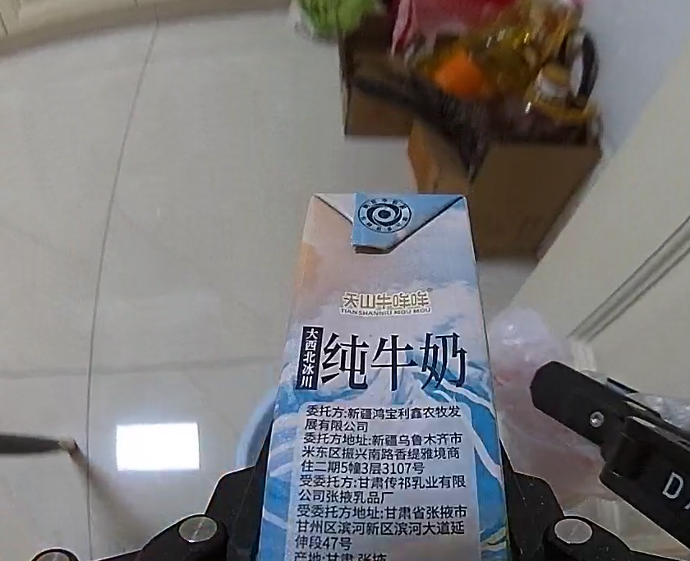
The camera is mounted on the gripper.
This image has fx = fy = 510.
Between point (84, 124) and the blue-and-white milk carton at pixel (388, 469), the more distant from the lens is point (84, 124).
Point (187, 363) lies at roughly 84.2 cm from the camera.
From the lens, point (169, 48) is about 120.2 cm away.
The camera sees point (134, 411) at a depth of 79.9 cm.
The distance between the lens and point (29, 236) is 94.4 cm.
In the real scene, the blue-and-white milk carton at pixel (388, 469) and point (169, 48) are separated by 136.1 cm, point to point.
